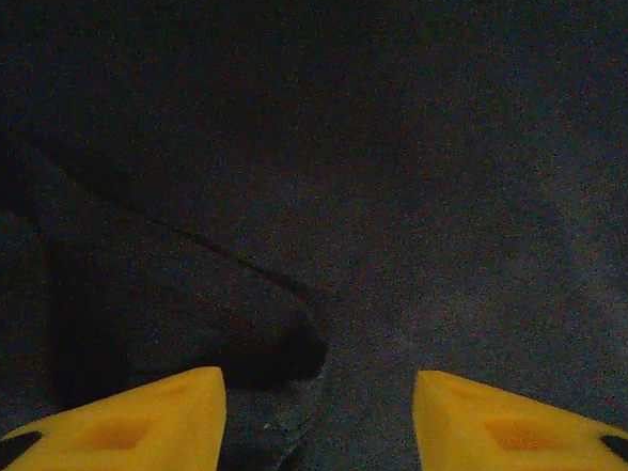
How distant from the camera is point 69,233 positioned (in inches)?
4.48

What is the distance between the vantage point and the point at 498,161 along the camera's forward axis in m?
0.132

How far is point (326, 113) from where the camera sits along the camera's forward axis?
0.388 ft

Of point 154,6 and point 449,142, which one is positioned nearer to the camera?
point 154,6

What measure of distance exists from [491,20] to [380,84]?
0.037 metres

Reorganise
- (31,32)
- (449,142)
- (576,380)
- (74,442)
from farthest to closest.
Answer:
(576,380), (449,142), (31,32), (74,442)

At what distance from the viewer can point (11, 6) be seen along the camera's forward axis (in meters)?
0.102

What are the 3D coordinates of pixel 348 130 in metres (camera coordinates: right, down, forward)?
(0.010, -0.030, 0.121)

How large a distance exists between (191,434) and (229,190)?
6.8 centimetres

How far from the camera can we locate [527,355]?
0.506 feet

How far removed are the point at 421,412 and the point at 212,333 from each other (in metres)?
0.068

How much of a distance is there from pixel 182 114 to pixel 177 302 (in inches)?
2.14

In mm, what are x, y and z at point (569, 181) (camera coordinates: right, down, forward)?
(84, -18, 138)

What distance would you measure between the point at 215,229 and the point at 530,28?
10.9 centimetres

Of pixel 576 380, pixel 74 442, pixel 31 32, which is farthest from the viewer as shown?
pixel 576 380

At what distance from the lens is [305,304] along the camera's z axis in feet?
0.439

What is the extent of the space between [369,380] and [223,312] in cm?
5.6

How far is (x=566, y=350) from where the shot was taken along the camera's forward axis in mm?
157

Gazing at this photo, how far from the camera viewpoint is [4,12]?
102 millimetres

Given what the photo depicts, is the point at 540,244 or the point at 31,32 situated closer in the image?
the point at 31,32

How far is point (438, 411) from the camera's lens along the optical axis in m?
0.078

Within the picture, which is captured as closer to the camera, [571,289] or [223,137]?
[223,137]

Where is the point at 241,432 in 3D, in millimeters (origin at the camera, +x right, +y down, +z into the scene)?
(-23, 62, 132)
